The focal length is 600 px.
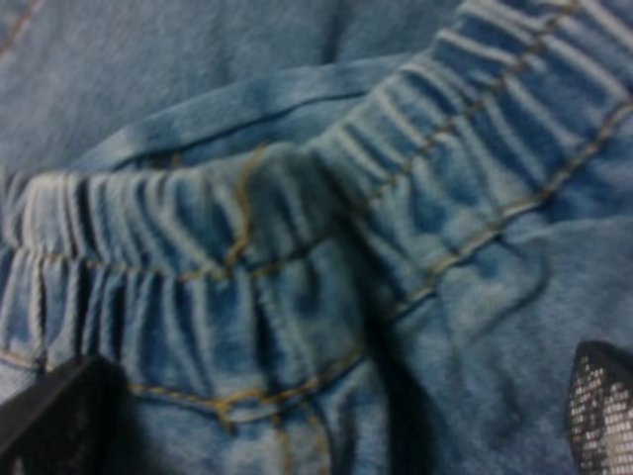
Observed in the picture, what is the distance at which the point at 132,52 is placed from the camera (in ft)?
0.559

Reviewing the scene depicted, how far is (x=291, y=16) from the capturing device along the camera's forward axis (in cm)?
16.2

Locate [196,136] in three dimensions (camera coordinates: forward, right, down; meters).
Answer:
(0.147, -0.030, -0.025)

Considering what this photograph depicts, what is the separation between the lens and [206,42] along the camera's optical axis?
166mm

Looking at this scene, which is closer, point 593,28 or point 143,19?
point 593,28

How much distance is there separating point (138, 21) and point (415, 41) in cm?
7.8

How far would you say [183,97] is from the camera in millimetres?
166

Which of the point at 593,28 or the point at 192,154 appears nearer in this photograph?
the point at 593,28

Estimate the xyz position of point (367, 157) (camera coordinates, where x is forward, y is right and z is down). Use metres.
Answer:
(0.121, 0.010, -0.016)

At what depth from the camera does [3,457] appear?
0.076m

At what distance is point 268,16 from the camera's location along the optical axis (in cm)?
16.3

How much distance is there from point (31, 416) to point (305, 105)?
3.53 inches

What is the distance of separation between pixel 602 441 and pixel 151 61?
0.467 ft

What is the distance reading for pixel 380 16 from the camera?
15.7 centimetres

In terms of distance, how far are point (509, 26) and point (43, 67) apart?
13.0 cm

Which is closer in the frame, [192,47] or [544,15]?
[544,15]

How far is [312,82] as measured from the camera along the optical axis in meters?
0.145

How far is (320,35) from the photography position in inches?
6.27

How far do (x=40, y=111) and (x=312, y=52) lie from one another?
0.264 feet

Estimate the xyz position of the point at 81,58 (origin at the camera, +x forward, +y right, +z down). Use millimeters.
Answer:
(173, -67, -51)
